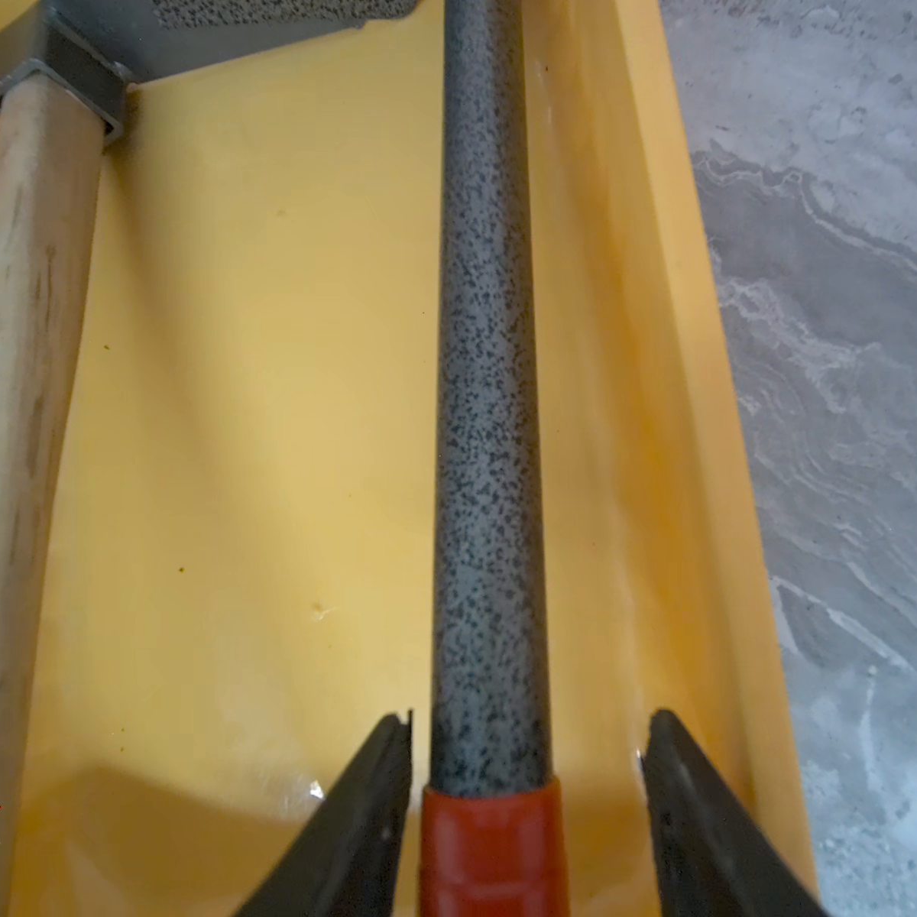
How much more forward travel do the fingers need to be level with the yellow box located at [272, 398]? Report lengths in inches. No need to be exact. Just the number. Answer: 4
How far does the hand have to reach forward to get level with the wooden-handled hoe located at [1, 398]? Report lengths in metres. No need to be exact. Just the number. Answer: 0.07
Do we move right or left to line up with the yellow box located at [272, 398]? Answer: left
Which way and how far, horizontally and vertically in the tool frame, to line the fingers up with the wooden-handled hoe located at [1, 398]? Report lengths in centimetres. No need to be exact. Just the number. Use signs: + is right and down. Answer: -14, -4
